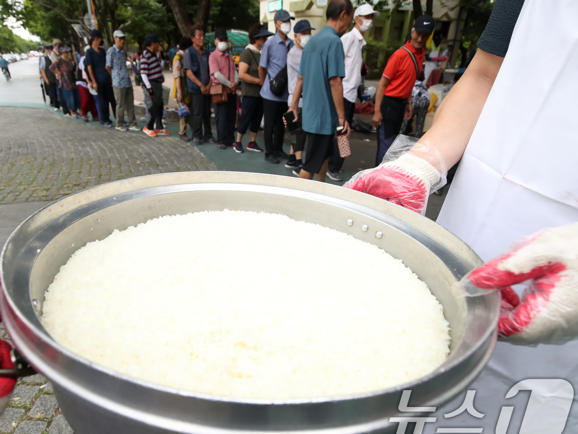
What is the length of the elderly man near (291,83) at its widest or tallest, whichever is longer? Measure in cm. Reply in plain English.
Taking its longest dimension, the elderly man near (291,83) measures about 161 centimeters.
